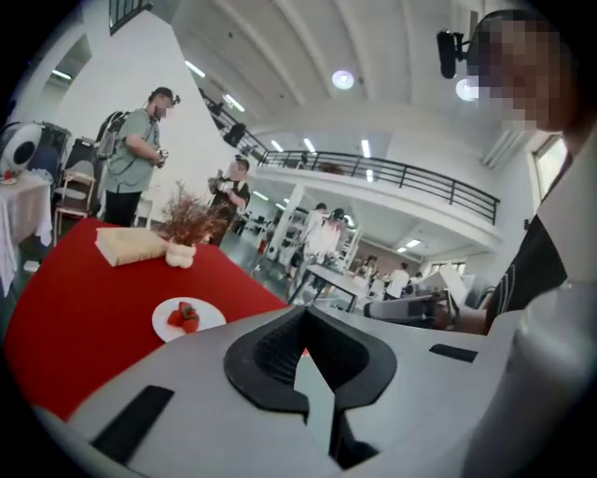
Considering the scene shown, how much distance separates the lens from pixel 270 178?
4.504 m

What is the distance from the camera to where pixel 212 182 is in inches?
58.67

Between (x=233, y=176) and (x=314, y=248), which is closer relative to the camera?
(x=233, y=176)

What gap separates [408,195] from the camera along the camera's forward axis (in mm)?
2578

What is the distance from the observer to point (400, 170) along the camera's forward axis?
2.876m

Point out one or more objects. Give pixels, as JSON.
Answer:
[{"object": "plate", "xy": [164, 320]}]

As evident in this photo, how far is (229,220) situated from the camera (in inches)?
66.66

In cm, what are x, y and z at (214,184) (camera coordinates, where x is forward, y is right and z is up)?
(149.2, -107.4, 64.5)

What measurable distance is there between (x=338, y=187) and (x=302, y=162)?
1739 millimetres

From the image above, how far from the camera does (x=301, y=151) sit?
4421 mm

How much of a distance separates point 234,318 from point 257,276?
248.7 centimetres

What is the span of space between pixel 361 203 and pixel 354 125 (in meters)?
2.383

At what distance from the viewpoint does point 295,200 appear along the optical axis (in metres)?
3.917

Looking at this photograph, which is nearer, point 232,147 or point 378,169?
point 378,169

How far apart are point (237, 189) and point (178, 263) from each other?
1.506 m

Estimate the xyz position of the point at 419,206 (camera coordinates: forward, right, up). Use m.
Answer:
(2.500, 2.524, 0.661)

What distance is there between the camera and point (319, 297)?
103.02 inches
